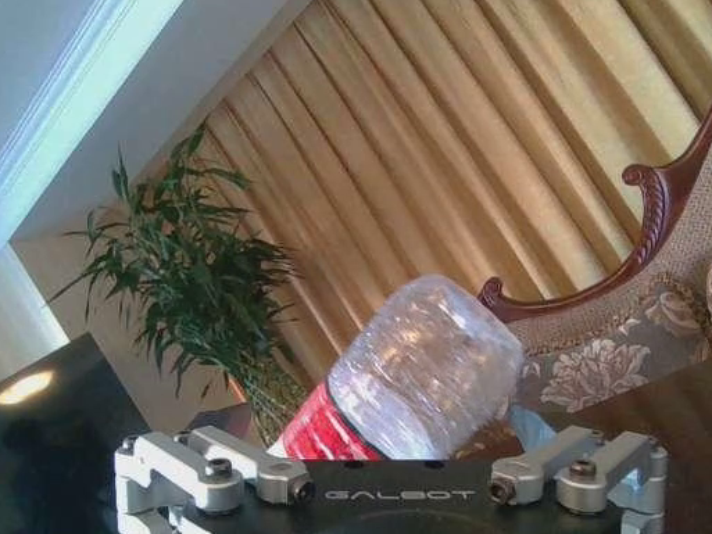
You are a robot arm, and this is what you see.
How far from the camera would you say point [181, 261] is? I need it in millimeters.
2187 millimeters
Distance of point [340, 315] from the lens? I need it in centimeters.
281.0 centimeters
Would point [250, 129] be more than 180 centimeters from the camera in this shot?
yep
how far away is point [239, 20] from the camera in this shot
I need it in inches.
87.4 inches
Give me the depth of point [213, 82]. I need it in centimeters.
254.6 centimeters
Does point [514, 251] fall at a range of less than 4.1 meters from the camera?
yep
